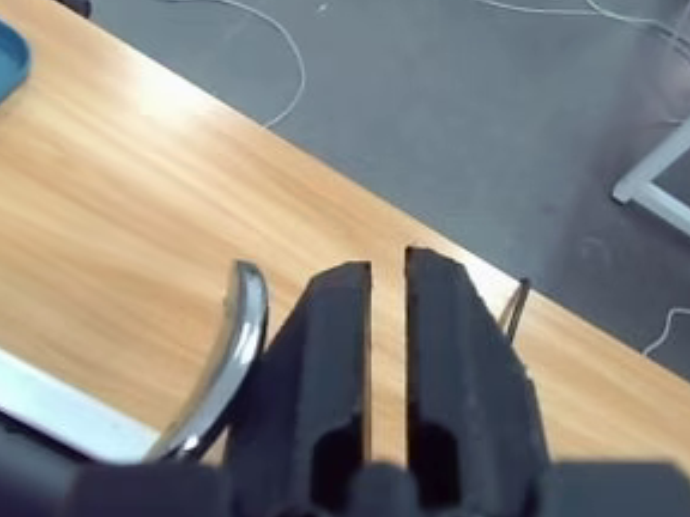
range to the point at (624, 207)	181.9 cm
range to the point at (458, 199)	164.5 cm
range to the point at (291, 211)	54.6 cm
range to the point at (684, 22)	239.5 cm
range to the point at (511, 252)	161.1 cm
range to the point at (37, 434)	21.0 cm
